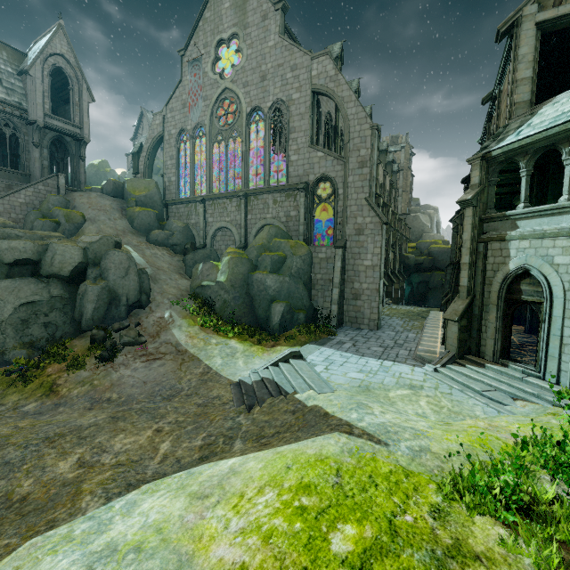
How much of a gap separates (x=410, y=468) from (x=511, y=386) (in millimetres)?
7307

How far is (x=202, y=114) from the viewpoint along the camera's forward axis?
27.0 m

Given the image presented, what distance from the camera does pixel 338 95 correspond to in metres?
20.4

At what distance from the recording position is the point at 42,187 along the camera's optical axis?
24359mm

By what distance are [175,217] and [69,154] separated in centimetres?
1236

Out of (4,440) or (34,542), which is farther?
(4,440)

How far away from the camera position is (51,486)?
6.82 m

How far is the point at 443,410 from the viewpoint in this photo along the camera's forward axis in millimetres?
9164

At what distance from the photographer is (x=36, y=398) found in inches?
487

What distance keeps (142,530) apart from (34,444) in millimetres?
6194

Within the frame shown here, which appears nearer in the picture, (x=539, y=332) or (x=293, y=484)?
(x=293, y=484)

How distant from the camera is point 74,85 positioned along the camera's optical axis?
27.3 m

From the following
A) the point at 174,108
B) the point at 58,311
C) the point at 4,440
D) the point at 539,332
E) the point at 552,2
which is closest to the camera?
the point at 4,440

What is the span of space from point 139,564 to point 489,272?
13911 millimetres

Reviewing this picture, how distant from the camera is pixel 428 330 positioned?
19.0 m

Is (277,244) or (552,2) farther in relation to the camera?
(277,244)

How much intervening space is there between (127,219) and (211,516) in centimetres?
2650

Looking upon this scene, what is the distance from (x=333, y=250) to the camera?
20.9m

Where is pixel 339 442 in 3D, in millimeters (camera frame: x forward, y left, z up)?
(6086, -1170, -3357)

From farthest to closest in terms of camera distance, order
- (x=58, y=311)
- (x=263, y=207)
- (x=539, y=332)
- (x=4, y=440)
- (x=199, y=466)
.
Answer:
1. (x=263, y=207)
2. (x=58, y=311)
3. (x=539, y=332)
4. (x=4, y=440)
5. (x=199, y=466)

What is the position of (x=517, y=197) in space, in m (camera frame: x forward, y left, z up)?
(21.45, -17.53, 6.60)

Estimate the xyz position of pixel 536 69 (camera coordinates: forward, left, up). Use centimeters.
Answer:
(1179, -1041, 890)

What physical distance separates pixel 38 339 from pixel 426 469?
19.0m
